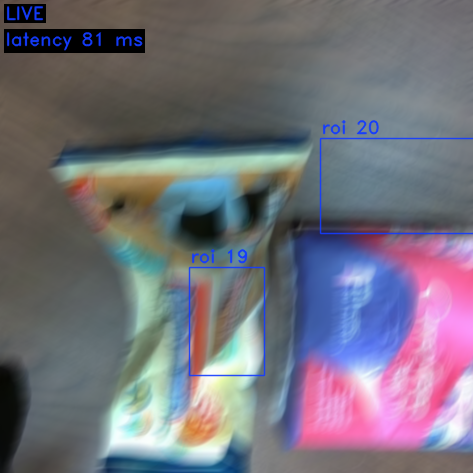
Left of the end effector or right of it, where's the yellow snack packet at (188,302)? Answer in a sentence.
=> For alignment with the yellow snack packet at (188,302), the direction of travel is left.
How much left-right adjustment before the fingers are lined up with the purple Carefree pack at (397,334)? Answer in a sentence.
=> I need to move sideways to line up with the purple Carefree pack at (397,334), and the move is 3.3 in to the right.
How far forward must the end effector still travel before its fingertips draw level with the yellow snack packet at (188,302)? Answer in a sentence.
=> The axial distance from the jaws to the yellow snack packet at (188,302) is 4.1 in.
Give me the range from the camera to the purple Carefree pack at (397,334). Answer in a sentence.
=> In camera coordinates, the purple Carefree pack at (397,334) has a depth of 8.9 in.
